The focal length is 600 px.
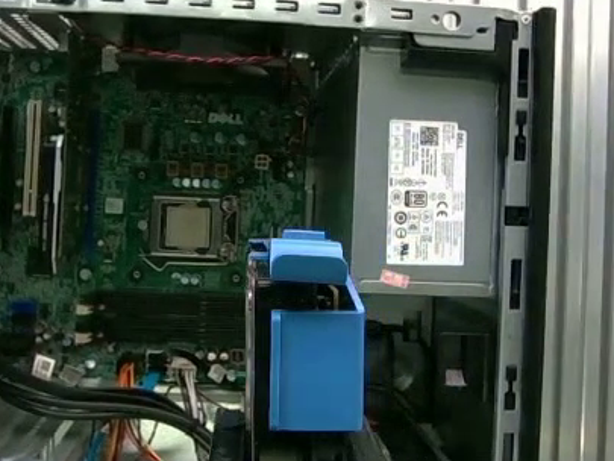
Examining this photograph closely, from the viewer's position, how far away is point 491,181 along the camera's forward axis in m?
0.332

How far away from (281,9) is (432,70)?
89 mm

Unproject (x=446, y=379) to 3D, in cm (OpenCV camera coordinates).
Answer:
(7.5, 8.0, 33.5)

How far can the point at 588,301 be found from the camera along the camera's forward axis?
0.515 meters

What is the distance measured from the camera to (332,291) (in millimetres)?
135

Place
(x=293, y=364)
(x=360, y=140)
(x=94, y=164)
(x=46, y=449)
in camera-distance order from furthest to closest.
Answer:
(x=94, y=164) > (x=46, y=449) > (x=360, y=140) > (x=293, y=364)

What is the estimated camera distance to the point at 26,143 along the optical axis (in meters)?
0.424

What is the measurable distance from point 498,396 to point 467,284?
2.36 inches

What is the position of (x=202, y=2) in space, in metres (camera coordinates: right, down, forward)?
(-0.052, -0.115, 0.292)

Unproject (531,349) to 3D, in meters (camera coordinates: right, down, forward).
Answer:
(0.116, 0.062, 0.326)

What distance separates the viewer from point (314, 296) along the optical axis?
0.440 ft

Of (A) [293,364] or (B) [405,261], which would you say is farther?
(B) [405,261]

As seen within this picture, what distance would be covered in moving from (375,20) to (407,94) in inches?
1.72

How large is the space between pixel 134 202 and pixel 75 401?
5.79 inches

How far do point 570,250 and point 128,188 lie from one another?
360 millimetres

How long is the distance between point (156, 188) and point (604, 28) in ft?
1.281

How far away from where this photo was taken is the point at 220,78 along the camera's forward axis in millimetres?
366

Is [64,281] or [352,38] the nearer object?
[352,38]

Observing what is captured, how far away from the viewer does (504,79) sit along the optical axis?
0.326m

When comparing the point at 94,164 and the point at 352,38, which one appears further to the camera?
the point at 94,164

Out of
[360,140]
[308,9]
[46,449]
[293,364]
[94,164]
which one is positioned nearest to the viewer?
[293,364]

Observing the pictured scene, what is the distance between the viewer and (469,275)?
1.091 feet

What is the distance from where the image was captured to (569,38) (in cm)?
50.4
